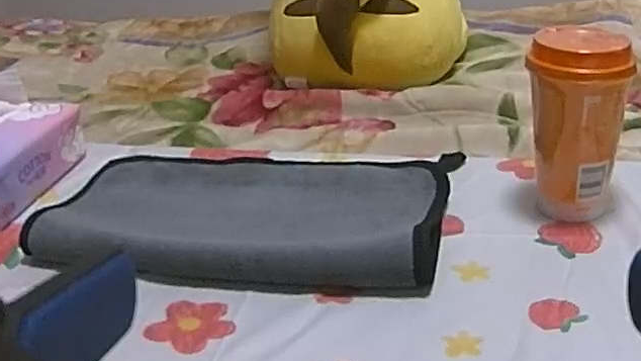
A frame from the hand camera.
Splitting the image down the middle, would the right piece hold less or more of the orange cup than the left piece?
More
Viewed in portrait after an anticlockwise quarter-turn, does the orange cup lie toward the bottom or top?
Top
